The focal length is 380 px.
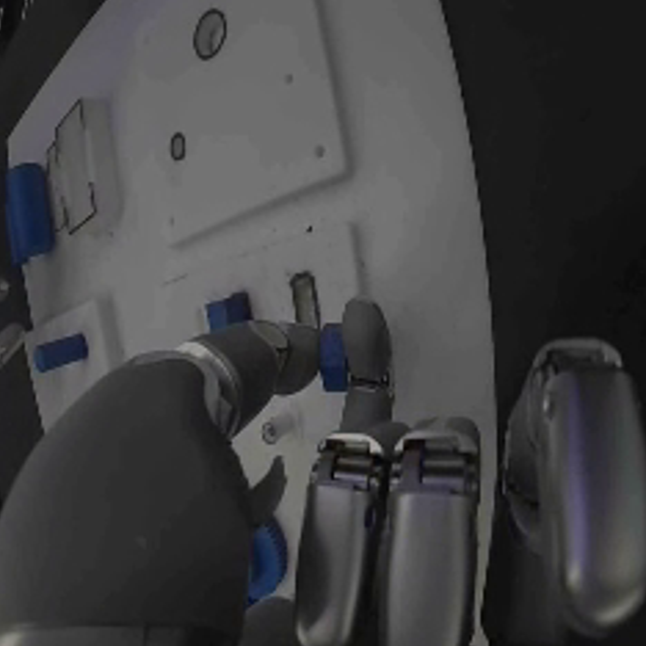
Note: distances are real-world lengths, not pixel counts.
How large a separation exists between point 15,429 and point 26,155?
30.5 centimetres

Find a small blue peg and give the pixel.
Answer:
[340,351]

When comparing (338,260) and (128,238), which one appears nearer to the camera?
(338,260)

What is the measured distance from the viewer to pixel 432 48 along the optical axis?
0.150 meters

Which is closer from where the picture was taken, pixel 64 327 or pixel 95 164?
pixel 95 164

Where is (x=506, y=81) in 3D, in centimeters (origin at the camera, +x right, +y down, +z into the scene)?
(7.9, -8.4, 14.3)

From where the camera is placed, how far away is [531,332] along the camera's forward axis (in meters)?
0.152

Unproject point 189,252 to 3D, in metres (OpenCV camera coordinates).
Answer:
(-0.078, -0.035, 0.214)

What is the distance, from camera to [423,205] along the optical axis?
0.524 ft

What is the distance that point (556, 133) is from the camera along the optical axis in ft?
0.449

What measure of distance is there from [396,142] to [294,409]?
0.119 metres

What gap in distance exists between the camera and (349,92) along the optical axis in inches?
6.55

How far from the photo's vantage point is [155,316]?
223 mm

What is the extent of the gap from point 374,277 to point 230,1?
0.463 feet

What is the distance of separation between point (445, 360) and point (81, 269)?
0.274 m

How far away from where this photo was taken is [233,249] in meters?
0.200

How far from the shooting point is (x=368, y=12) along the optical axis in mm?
158

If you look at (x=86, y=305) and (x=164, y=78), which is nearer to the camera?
(x=164, y=78)
